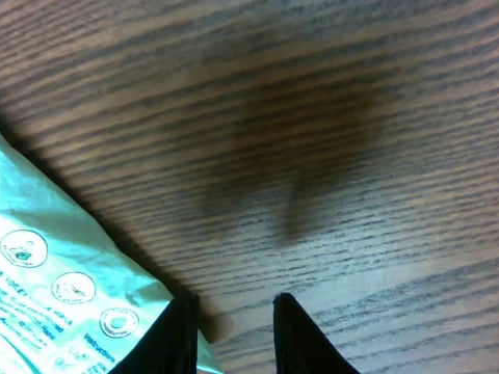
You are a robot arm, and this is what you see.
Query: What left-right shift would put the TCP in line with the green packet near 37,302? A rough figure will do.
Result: 6 centimeters left
